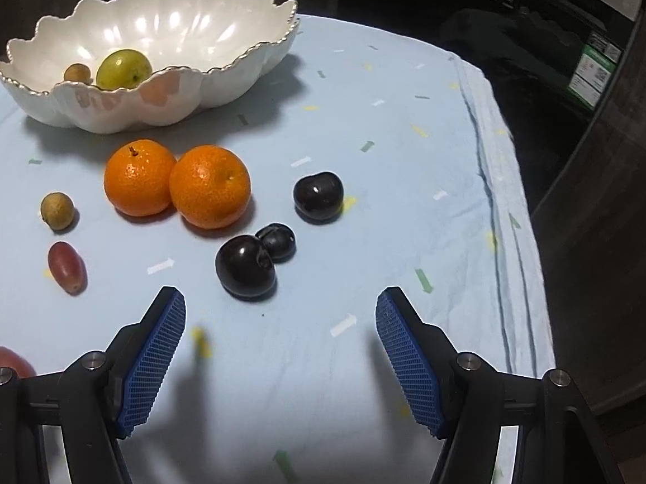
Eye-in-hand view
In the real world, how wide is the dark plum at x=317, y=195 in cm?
2.7
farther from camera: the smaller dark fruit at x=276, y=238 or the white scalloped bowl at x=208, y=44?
white scalloped bowl
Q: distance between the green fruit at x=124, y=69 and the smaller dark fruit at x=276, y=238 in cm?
17.6
